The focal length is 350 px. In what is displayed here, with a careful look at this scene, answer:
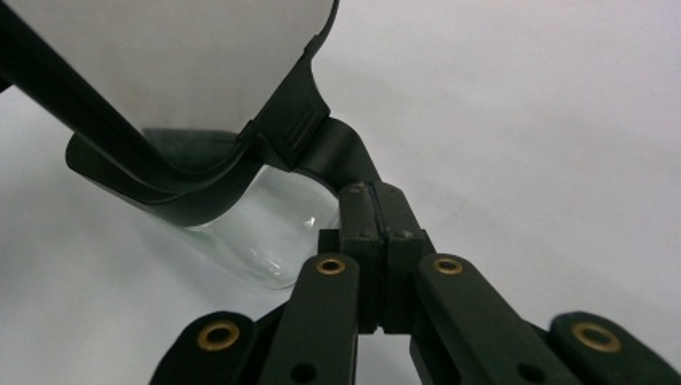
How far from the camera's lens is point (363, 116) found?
0.661ft

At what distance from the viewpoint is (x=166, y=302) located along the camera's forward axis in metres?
0.17

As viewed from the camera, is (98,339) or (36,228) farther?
(36,228)

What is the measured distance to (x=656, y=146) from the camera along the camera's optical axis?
0.14 meters

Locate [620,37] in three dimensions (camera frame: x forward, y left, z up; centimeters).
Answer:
(17.8, -14.4, 8.0)

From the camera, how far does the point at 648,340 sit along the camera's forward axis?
0.362ft

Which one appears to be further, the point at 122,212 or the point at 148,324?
the point at 122,212

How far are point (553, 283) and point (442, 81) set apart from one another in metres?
0.12

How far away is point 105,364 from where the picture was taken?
16.2cm

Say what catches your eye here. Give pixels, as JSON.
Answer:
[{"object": "clear glass container", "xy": [269, 233]}]

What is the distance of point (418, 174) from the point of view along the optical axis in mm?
169

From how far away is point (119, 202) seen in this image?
22.3 centimetres

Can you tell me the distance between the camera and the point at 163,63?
0.07 metres

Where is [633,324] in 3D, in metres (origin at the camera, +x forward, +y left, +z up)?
(0.113, -0.096, -0.043)

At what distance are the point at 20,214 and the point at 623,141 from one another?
1.197ft

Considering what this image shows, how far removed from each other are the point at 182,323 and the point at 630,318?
0.18 meters

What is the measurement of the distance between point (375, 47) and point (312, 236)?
14.1 centimetres

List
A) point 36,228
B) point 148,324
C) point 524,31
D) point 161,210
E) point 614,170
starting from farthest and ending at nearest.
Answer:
point 36,228 → point 524,31 → point 148,324 → point 614,170 → point 161,210
